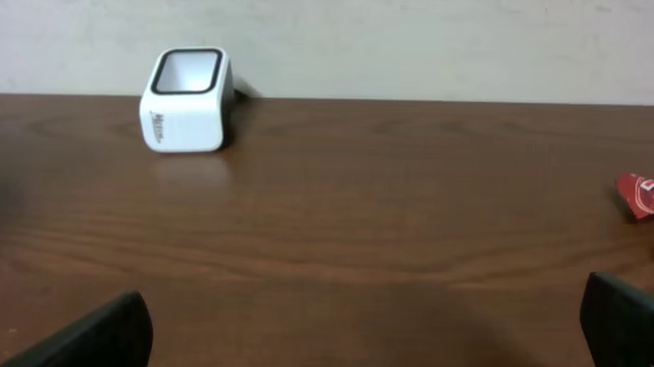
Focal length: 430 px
remaining TCP advance to the red-brown packet at (653,198): 245 millimetres
lateral correction for the red-brown packet at (653,198): Right
